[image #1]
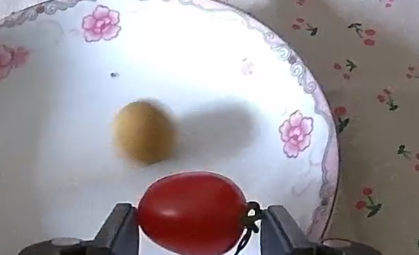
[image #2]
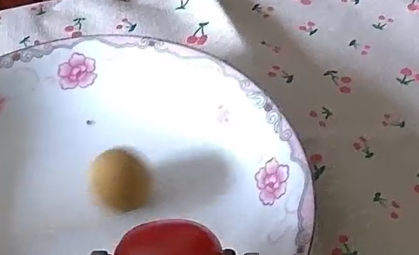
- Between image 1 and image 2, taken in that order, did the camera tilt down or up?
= up
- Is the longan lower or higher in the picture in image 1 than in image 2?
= higher
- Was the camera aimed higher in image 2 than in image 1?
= yes
